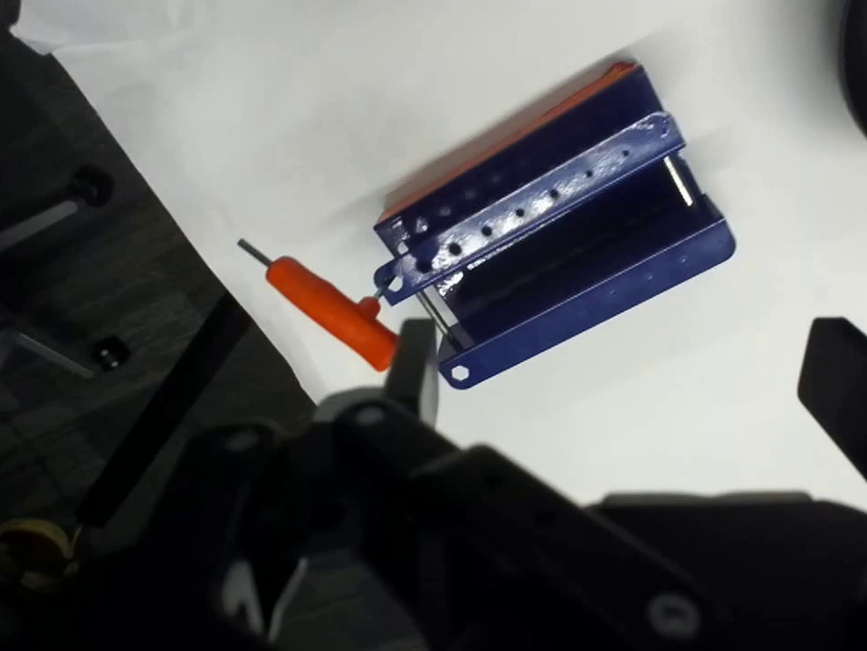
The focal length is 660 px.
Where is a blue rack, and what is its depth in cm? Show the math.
Location: (576, 224)
Opposite edges: (494, 153), (597, 323)
Span in the image = sqrt((597 - 494)^2 + (323 - 153)^2) = 199 px
True span: about 12.2 cm
Distance from the camera = focal length * true span / span in the image = 660 * 12.2 / 199 = 40.5 cm
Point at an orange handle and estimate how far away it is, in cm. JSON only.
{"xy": [347, 317], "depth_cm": 30.8}
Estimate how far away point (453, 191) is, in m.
0.410
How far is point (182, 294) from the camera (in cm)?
130.3
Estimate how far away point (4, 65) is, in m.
1.143
